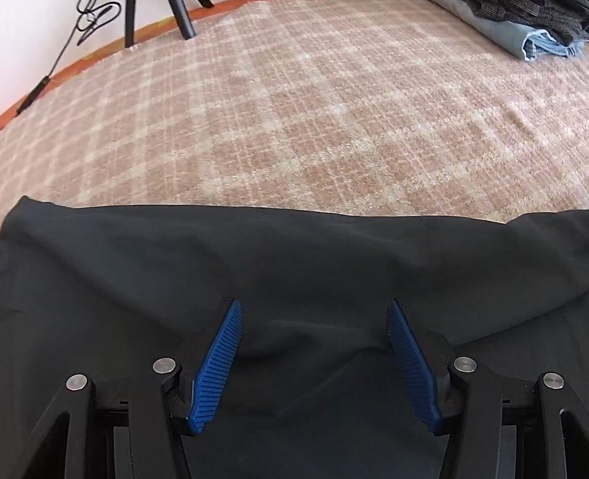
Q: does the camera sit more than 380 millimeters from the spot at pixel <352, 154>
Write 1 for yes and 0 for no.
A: 0
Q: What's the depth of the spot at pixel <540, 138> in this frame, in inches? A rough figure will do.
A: 7 inches
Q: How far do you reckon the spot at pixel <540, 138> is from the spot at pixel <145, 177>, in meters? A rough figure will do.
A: 0.29 meters
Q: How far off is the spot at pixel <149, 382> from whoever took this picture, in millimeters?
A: 70 millimeters
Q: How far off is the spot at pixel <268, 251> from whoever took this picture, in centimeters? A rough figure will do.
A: 13 centimeters
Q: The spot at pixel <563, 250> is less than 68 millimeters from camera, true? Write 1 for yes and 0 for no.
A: 0
